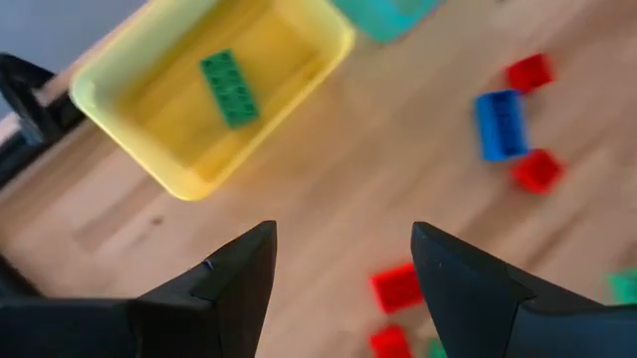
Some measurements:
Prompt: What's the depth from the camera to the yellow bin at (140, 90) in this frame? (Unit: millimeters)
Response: ~290 millimeters

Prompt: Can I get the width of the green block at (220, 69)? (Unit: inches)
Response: ~1.1 inches

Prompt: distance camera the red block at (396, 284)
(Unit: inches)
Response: ~12.0 inches

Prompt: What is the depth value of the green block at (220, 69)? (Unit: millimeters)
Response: ~280 millimeters

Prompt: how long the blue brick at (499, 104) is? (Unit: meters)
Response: ~0.066 meters

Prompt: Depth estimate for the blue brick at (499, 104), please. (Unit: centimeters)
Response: ~30.8 centimeters

